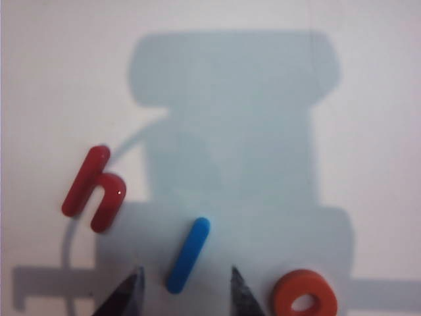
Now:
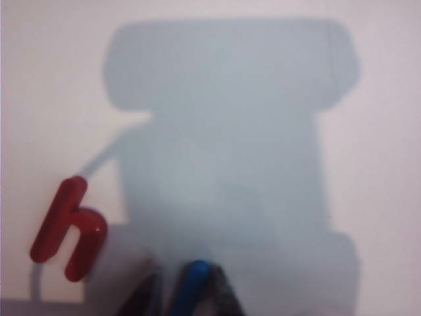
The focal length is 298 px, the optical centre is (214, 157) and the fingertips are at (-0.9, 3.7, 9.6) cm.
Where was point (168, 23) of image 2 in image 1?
[180, 35]
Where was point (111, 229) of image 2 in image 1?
[130, 192]
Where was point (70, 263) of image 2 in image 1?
[95, 216]
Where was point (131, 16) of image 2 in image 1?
[150, 28]
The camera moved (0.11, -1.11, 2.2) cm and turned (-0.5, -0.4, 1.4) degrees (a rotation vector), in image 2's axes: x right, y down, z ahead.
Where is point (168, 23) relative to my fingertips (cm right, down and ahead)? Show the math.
Same point in image 1: (180, 35)
Lens distortion: small
Corrected for the turn = (180, 35) rotated by (0.5, 0.4, -1.4) degrees = (179, 33)
Parallax in x = 179 − 168 = 11 px
Pixels from centre = 179 − 214 = -35 px
Depth = (focal length × move right − pixels from centre × move ahead) ÷ parallax = (298 × 0.11 − (-35) × 2.2) ÷ 11 = (32.78 − (-77)) ÷ 11 = 109.78 ÷ 11 = 10.0 cm
Right of the camera = (x − centre x) × depth ÷ focal length = (168 − 214) × 10.0 ÷ 298 = -1.5 cm
Down from the camera = (y − centre y) × depth ÷ focal length = (23 − 157) × 10.0 ÷ 298 = -4.5 cm
From the fingertips = (right, down, depth) − fingertips = (-1.5, -4.5, 10.0) − (-0.9, 3.7, 9.6) = (-0.6, -8.2, 0.4) cm
Between the fingers? no
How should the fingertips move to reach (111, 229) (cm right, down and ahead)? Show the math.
Same point in image 1: (130, 192)
Lens distortion: small
Corrected for the turn = (130, 192) rotated by (0.5, 0.4, -1.4) degrees = (133, 191)
Parallax in y = 191 − 229 = -38 px
Pixels from centre = 191 − 157 = 34 px
Depth = (focal length × move down − pixels from centre × move ahead) ÷ parallax = (298 × (-1.11) − 34 × 2.2) ÷ (-38) = (-330.78 − 74.8) ÷ (-38) = -405.58 ÷ (-38) = 10.7 cm
Right of the camera = (x − centre x) × depth ÷ focal length = (111 − 214) × 10.7 ÷ 298 = -3.7 cm
Down from the camera = (y − centre y) × depth ÷ focal length = (229 − 157) × 10.7 ÷ 298 = 2.6 cm
From the fingertips = (right, down, depth) − fingertips = (-3.7, 2.6, 10.7) − (-0.9, 3.7, 9.6) = (-2.8, -1.1, 1.1) cm
Between the fingers? maybe
